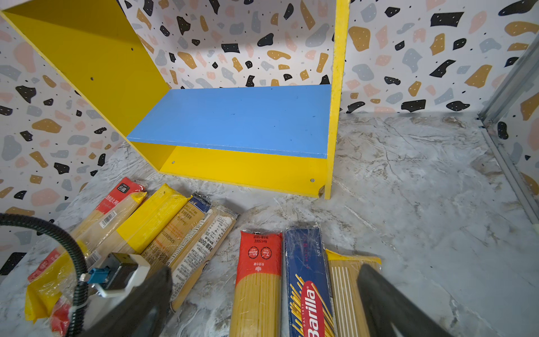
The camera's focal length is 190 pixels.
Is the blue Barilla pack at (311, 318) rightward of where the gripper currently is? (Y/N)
Y

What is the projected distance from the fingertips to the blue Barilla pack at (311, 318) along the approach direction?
8.8 centimetres

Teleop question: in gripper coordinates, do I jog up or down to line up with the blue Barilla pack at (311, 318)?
down

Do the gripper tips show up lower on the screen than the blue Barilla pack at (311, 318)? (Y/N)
N

